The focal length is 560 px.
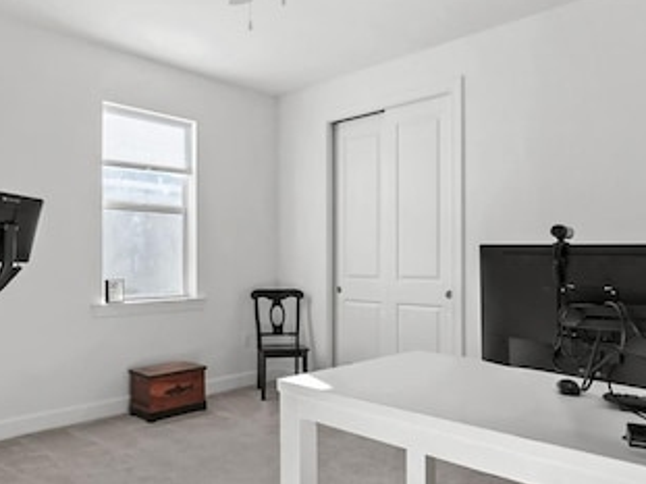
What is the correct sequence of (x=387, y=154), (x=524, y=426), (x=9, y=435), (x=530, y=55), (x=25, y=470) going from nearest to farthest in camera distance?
1. (x=524, y=426)
2. (x=25, y=470)
3. (x=9, y=435)
4. (x=530, y=55)
5. (x=387, y=154)

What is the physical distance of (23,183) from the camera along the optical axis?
354 cm

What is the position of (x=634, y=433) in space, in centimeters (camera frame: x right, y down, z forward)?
(66, 42, 132)

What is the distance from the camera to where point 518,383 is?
6.26 ft

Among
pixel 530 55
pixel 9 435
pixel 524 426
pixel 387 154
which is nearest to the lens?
pixel 524 426

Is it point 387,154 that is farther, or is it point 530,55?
point 387,154

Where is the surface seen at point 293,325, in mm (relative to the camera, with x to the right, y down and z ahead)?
(-310, 797, 5358)

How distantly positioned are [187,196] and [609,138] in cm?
306

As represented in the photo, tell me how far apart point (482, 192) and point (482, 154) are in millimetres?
266

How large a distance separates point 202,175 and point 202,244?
0.60 metres

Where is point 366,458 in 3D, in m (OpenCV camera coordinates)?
(0.23, 1.27, 3.33)

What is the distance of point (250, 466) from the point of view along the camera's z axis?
3113 mm

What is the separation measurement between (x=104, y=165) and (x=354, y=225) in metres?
2.19

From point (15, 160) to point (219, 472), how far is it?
2.38 m

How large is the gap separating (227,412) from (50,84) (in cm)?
272

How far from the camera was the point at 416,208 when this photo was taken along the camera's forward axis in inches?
184

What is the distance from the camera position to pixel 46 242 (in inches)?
144

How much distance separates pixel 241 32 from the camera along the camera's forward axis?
3.98 meters

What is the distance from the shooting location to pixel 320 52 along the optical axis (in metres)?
4.49

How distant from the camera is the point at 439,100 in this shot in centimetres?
454

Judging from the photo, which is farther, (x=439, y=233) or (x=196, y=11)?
(x=439, y=233)

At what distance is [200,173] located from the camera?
15.8 feet

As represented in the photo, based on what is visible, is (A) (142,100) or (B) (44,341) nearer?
(B) (44,341)
